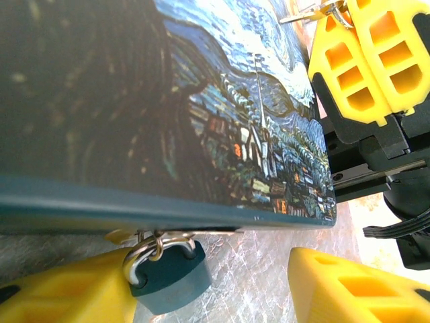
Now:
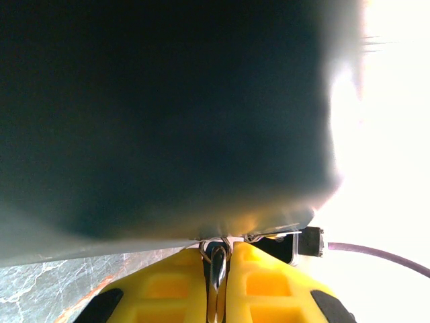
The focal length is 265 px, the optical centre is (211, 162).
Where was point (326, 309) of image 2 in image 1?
on the gripper
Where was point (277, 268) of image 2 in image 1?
moved
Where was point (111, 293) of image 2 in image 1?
on the gripper
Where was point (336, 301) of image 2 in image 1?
on the gripper
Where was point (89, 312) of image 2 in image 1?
on the gripper
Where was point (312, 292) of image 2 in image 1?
on the gripper
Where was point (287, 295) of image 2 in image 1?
on the gripper
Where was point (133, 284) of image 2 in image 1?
on the gripper
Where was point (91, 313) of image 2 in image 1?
on the gripper
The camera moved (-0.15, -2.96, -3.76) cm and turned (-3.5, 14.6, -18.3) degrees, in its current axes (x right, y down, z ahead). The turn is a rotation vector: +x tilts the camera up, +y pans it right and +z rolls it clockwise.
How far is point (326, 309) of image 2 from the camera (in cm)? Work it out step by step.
Match in image 1: it moves with the camera, so can't triangulate
Estimated depth ≈ 5.6 cm
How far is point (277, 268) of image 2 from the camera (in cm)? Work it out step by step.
Match in image 1: it moved, so can't triangulate
Estimated depth ≈ 7.3 cm
